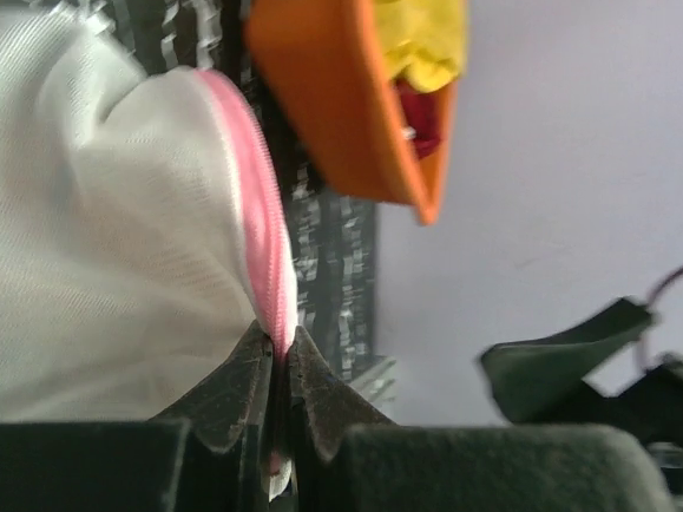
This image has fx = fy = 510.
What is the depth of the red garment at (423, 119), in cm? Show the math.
True size ≈ 6.3 cm
Edges: (413, 88), (433, 151)
Size in the image = √((433 − 413)² + (151 − 88)²) = 66 px
Depth = focal length × true size / size in the image = 510 × 6.3 / 66 = 48.7 cm
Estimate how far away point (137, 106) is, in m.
0.18
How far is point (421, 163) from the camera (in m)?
0.53
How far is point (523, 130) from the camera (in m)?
0.66
